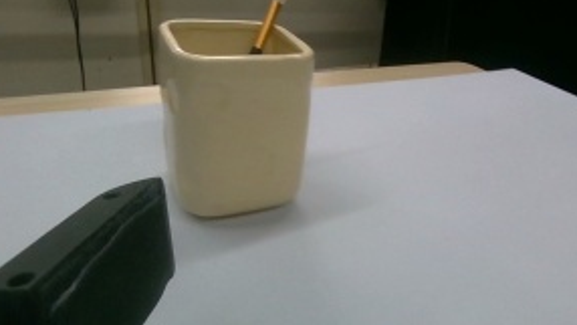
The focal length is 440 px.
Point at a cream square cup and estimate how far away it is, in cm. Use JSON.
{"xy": [235, 91], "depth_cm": 24.1}
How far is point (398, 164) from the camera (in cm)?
38.5
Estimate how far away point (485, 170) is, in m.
0.40
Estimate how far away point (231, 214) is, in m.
0.29
